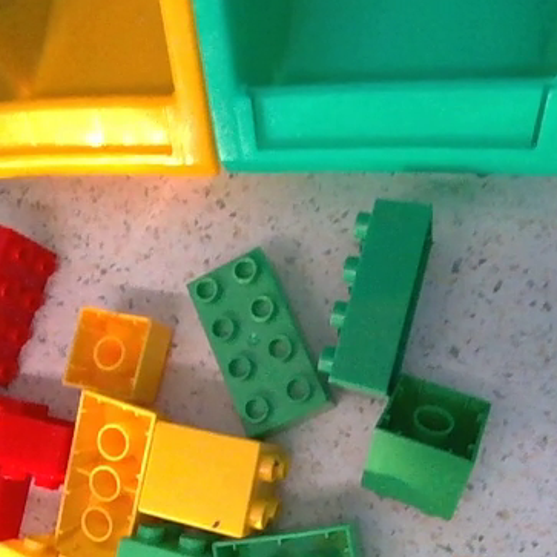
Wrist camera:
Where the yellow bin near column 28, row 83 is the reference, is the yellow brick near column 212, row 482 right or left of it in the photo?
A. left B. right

B. right

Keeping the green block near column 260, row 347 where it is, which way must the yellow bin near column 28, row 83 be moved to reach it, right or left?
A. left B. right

B. right

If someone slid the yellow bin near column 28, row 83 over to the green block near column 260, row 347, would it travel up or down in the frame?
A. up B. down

B. down

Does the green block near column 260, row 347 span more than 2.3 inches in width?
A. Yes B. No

B. No

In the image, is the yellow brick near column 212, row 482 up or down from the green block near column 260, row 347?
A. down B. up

A. down

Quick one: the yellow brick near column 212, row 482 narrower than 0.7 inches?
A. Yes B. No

B. No

